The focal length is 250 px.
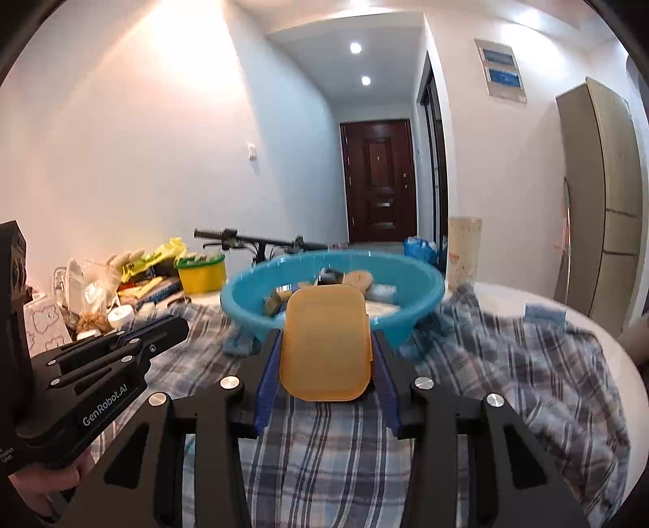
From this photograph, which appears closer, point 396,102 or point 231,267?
point 231,267

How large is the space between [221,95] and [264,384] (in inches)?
58.39

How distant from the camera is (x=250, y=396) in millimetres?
72

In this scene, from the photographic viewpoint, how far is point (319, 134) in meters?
2.690

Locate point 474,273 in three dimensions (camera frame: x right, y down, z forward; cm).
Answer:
(34.4, 0.5, 49.3)

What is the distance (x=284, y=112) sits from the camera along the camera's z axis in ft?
5.878

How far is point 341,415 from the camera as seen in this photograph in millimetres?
238

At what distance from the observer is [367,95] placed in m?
3.049

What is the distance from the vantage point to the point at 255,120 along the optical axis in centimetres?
139.3

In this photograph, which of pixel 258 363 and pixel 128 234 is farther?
pixel 128 234

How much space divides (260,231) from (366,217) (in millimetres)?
2949

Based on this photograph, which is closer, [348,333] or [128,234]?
[348,333]

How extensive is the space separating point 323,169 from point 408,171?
67.66 inches

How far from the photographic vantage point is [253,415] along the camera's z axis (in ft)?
0.215

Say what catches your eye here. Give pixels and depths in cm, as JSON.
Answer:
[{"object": "plaid cloth", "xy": [325, 455], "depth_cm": 18.9}, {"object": "orange box", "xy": [327, 345], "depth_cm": 10.7}, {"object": "blue basin", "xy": [252, 291], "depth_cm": 44.0}]

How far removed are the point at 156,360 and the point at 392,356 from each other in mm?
399

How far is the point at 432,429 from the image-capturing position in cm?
5.4

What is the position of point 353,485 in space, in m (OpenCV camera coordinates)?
(0.025, 0.183, 0.153)
